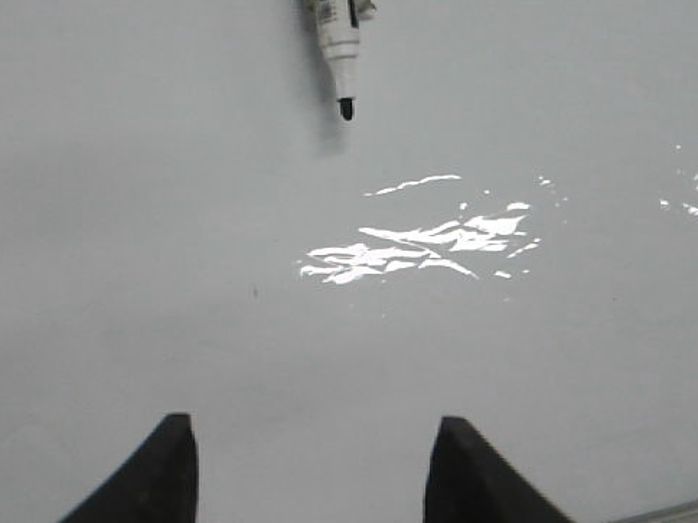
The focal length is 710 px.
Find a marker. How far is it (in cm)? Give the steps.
Pixel: (336, 43)
Edges: (317, 34), (357, 29)
Apparent span = √((357 − 317)² + (34 − 29)²) = 40 px
Real span ≈ 1.4 cm
Distance = focal length × real span ÷ apparent span = 710 × 1.4 ÷ 40 = 24.8 cm
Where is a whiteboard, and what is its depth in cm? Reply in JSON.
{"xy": [126, 221], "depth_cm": 26.7}
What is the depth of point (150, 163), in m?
0.266
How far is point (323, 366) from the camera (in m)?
0.275
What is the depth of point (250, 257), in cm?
27.1
